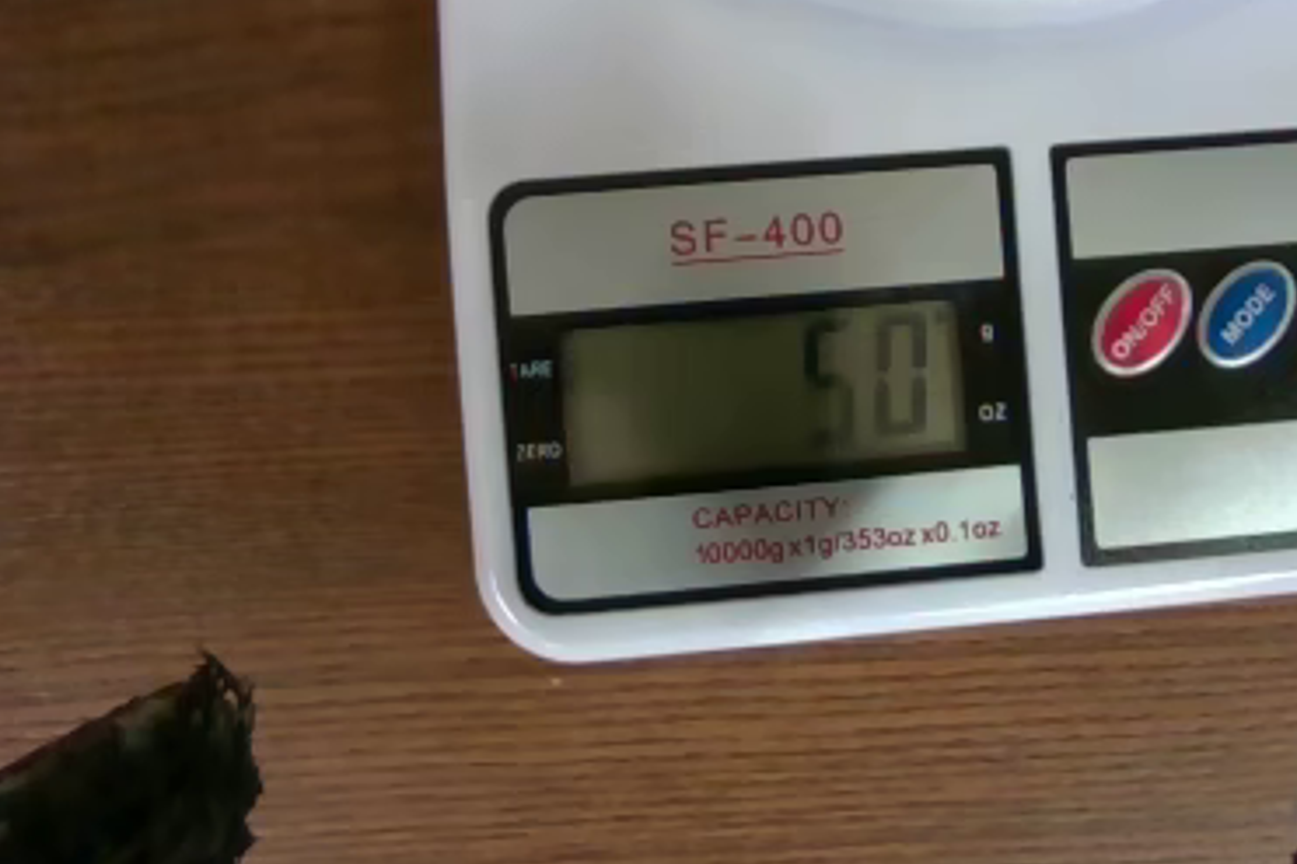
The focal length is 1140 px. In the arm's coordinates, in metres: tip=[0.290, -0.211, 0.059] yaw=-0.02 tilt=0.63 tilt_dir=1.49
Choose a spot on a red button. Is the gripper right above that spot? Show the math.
Red button: pixel (1141, 320)
Where the gripper would land: (769, 672)
Offset right in the image ~ 0.049 m
Offset up in the image ~ 0.048 m
Image right, in the arm's axes = (cos(yaw), sin(yaw)) = (cos(-0.02), sin(-0.02)) = (1.000, -0.020)
Image up, in the arm's axes = (-sin(yaw), cos(yaw)) = (0.020, 1.000)
Move = offset right * image right + offset up * image up = 0.049 * (1.000, -0.020) + 0.048 * (0.020, 1.000) = (0.050, 0.047) m
New position = tip + move = (0.290, -0.211) + (0.050, 0.047) = (0.340, -0.164) m
Length of the move = sqrt(0.050**2 + 0.047**2) = 0.069 m
Lined up (within 0.02 m)? 0.069 >= 0.02, so no
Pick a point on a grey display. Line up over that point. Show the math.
Grey display: pixel (823, 386)
Where the gripper would land: (769, 672)
Offset right in the image ~ 0.006 m
Offset up in the image ~ 0.038 m
Image right, in the arm's axes = (cos(yaw), sin(yaw)) = (cos(-0.02), sin(-0.02)) = (1.000, -0.020)
Image up, in the arm's axes = (-sin(yaw), cos(yaw)) = (0.020, 1.000)
Move = offset right * image right + offset up * image up = 0.006 * (1.000, -0.020) + 0.038 * (0.020, 1.000) = (0.007, 0.038) m
New position = tip + move = (0.290, -0.211) + (0.007, 0.038) = (0.297, -0.173) m
Length of the move = sqrt(0.007**2 + 0.038**2) = 0.039 m
Lined up to begin with (within 0.02 m)? 0.039 >= 0.02, so no
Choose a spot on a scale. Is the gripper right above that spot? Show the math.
Scale: pixel (1012, 215)
Where the gripper would land: (769, 672)
Offset right in the image ~ 0.031 m
Offset up in the image ~ 0.062 m
Image right, in the arm's axes = (cos(yaw), sin(yaw)) = (cos(-0.02), sin(-0.02)) = (1.000, -0.020)
Image up, in the arm's axes = (-sin(yaw), cos(yaw)) = (0.020, 1.000)
Move = offset right * image right + offset up * image up = 0.031 * (1.000, -0.020) + 0.062 * (0.020, 1.000) = (0.032, 0.061) m
New position = tip + move = (0.290, -0.211) + (0.032, 0.061) = (0.322, -0.150) m
Length of the move = sqrt(0.032**2 + 0.061**2) = 0.069 m
Lined up (within 0.02 m)? 0.069 >= 0.02, so no
